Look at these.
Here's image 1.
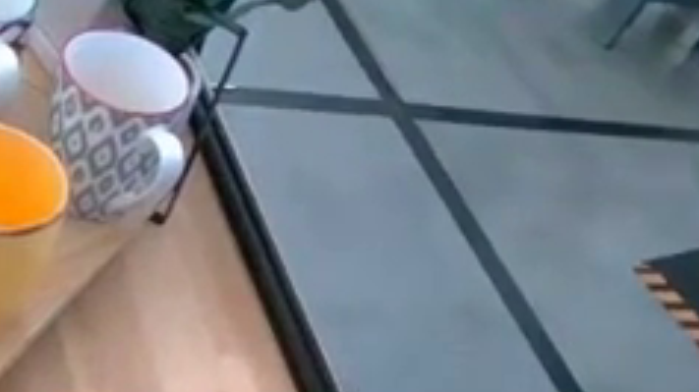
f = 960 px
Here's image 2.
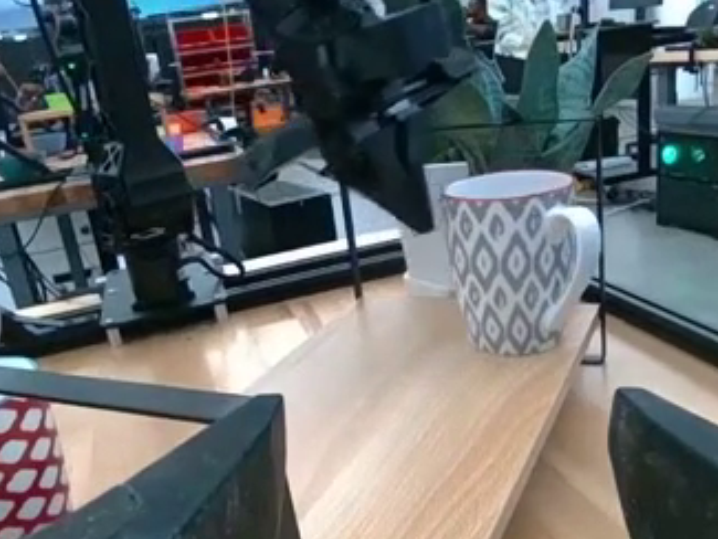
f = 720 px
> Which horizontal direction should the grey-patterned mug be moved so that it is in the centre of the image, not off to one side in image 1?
right
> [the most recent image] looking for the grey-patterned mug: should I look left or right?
right
